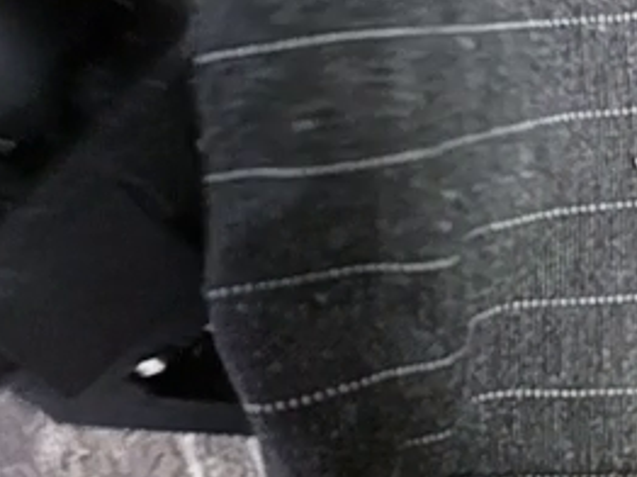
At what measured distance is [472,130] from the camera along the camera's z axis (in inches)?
4.99

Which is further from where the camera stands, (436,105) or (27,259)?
(436,105)

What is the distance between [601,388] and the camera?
0.136m

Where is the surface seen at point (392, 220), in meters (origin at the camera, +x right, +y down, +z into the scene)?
(0.010, -0.003, 0.118)

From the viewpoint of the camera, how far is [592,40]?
0.133 meters

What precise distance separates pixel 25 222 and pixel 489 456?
0.287 ft

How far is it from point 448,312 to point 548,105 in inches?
1.49

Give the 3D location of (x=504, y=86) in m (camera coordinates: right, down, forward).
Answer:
(0.030, -0.024, 0.130)

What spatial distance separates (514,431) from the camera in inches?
5.38

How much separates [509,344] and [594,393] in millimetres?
18

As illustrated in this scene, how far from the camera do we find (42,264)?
9.3 cm

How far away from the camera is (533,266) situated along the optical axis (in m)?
0.135

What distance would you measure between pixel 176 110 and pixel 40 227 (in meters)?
0.020

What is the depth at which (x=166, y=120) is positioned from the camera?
3.62 inches

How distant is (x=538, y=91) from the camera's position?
5.21 inches

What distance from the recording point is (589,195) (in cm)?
13.6

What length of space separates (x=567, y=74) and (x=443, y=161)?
0.029 m

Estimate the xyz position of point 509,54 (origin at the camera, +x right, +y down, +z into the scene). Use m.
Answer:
(0.031, -0.029, 0.130)

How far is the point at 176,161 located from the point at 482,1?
61 millimetres
